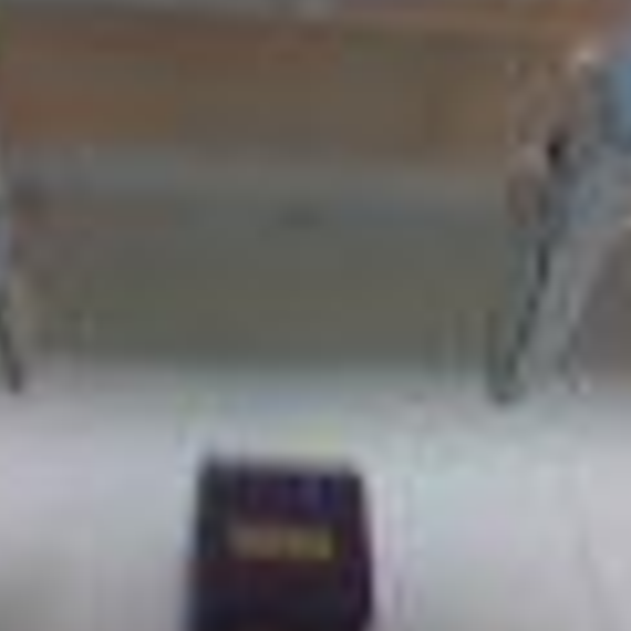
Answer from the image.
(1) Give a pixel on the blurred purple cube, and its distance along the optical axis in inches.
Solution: column 284, row 584, 8.1 inches
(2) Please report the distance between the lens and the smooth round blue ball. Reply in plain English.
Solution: There isn't a smooth round blue ball in this view.
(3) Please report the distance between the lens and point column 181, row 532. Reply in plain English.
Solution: 9.9 inches from the camera.
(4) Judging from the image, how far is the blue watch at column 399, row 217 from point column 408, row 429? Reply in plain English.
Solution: I don't see the blue watch anywhere in the frame.
